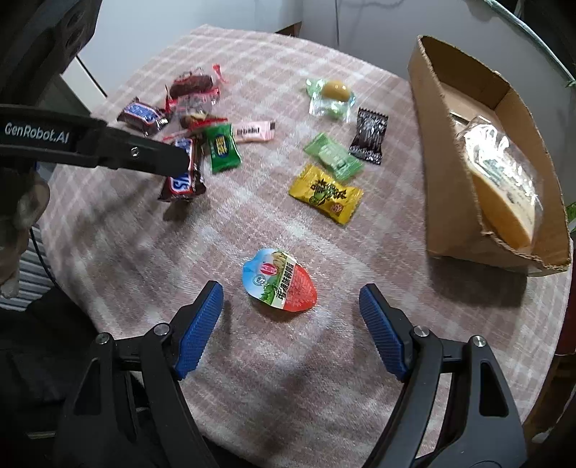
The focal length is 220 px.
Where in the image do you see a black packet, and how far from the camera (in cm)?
(369, 134), 16.3 cm

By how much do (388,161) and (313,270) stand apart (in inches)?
4.29

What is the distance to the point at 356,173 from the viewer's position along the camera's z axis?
0.163 metres

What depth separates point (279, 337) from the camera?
0.130m

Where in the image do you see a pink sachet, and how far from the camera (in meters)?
(255, 130), 0.177 meters

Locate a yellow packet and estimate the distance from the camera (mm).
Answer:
(326, 192), 150 mm

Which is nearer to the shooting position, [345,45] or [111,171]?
[111,171]

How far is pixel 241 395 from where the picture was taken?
0.384 feet

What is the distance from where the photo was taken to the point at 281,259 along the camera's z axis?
0.134m

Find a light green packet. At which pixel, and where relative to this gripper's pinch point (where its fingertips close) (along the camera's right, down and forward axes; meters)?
(333, 157), offset (0.033, -0.091, 0.034)

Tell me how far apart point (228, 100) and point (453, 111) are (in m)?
0.254

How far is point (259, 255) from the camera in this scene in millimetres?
132

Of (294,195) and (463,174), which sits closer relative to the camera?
(463,174)

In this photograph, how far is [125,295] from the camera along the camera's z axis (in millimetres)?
139

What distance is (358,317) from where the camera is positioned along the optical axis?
0.131 metres

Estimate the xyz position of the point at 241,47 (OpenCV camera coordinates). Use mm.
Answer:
(-67, -253, 231)

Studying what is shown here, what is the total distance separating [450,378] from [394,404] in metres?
0.052

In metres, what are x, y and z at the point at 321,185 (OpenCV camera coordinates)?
(0.022, -0.029, 0.153)

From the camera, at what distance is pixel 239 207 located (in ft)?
0.517

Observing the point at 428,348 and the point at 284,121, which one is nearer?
the point at 428,348

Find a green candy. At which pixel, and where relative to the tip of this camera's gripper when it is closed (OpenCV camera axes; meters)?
(223, 151), offset (-0.055, -0.099, 0.039)

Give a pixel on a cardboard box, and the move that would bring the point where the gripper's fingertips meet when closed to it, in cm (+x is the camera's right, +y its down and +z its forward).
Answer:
[446, 151], offset (10.1, -8.6, -1.8)

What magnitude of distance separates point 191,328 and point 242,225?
87 millimetres
